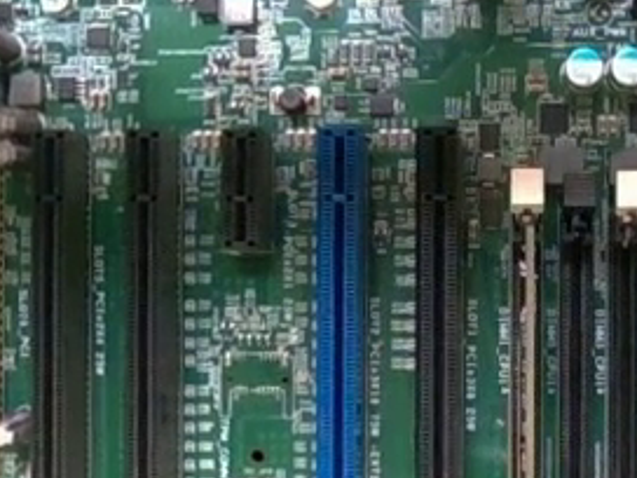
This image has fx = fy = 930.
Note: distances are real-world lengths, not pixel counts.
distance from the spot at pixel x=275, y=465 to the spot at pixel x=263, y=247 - 1.9 inches
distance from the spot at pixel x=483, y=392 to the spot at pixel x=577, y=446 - 0.9 inches
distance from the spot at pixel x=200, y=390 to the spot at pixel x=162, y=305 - 0.8 inches
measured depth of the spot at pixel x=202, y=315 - 8.1 inches
